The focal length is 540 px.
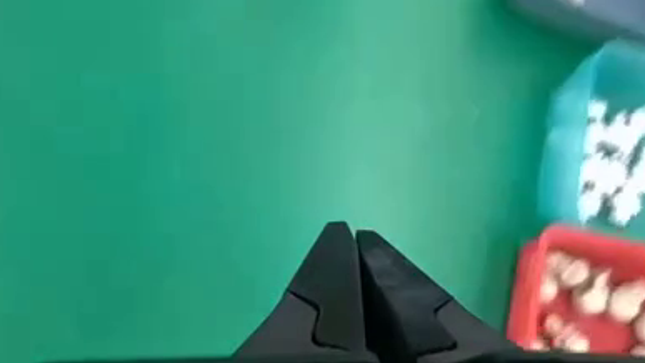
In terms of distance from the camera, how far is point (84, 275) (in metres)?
0.371

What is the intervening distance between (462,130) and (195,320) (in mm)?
239

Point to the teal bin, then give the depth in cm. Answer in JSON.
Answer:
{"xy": [622, 160], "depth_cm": 41.6}

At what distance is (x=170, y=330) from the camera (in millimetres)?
373

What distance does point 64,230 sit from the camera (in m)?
0.373

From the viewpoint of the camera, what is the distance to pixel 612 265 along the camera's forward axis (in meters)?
0.389

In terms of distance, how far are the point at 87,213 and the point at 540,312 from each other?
32.8 centimetres

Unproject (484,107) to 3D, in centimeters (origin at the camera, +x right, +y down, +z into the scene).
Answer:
(12.3, -5.7, 41.9)

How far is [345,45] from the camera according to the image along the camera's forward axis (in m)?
0.411

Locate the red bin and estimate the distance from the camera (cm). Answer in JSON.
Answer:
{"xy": [599, 297], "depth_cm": 39.4}

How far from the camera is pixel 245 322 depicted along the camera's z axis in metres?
0.380

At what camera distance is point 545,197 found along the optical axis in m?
0.404

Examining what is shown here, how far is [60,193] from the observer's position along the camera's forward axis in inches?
14.77

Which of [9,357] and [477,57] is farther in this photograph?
[477,57]

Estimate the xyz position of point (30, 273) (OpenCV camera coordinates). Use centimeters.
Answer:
(-20.2, 6.4, 36.7)

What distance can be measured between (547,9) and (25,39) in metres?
0.384
